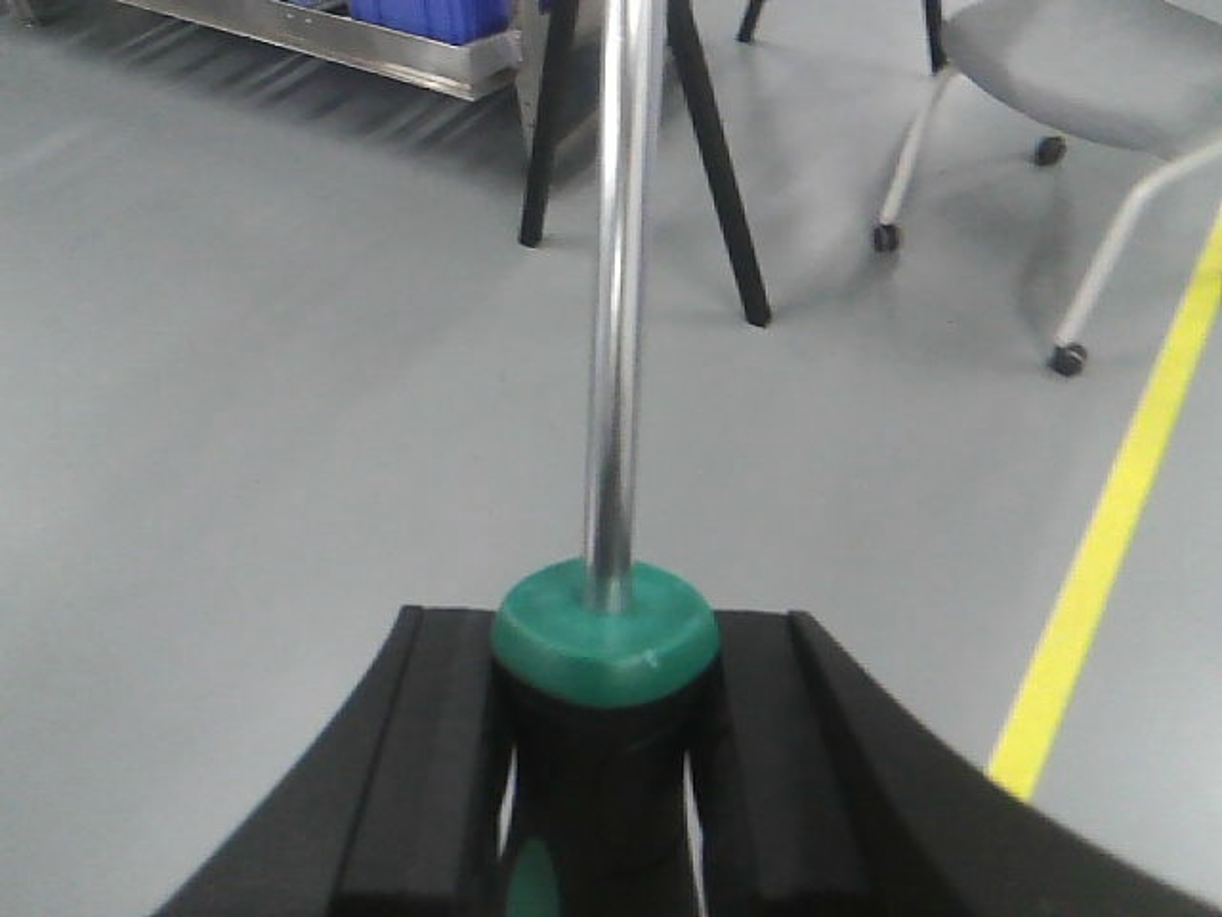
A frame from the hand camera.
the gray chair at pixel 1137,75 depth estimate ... 58.1 in
